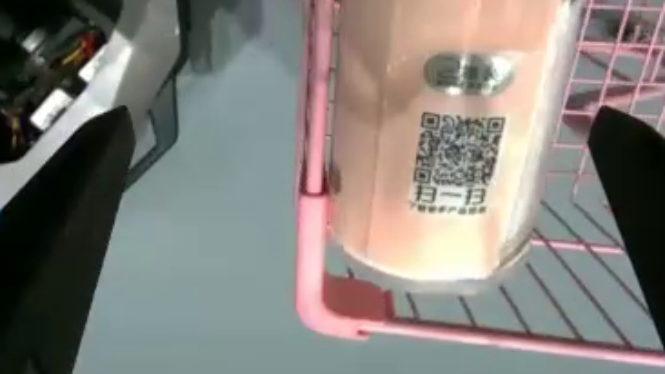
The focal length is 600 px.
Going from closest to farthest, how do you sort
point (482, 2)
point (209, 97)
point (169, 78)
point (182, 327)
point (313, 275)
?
1. point (482, 2)
2. point (313, 275)
3. point (169, 78)
4. point (209, 97)
5. point (182, 327)

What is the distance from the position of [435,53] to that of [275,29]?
743mm

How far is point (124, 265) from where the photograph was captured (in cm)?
111.9

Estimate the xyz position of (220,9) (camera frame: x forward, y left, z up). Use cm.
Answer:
(87.2, 16.9, 26.5)

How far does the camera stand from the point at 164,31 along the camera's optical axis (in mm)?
674

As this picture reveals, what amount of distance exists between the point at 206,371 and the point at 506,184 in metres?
1.206

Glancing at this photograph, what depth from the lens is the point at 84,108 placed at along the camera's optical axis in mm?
689

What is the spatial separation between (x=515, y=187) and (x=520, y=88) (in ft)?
0.124

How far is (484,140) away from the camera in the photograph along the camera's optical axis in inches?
7.90

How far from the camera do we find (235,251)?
1115 millimetres

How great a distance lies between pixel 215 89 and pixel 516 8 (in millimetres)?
804

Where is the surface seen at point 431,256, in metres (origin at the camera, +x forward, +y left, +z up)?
(0.219, -0.035, -0.025)

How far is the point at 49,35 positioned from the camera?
705mm

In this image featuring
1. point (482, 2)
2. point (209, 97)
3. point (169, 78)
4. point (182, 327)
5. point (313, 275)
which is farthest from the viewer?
point (182, 327)

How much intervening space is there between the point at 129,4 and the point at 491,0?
1.939 ft

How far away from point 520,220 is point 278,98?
2.519 feet

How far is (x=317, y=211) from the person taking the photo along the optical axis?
0.247m

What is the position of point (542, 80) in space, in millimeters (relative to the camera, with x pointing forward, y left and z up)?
(196, -68, 35)

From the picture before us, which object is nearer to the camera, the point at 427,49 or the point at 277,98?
the point at 427,49

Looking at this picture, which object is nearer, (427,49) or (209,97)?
(427,49)

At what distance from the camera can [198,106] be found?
3.125 feet

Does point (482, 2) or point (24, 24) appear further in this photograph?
point (24, 24)

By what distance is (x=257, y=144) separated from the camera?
99.8cm
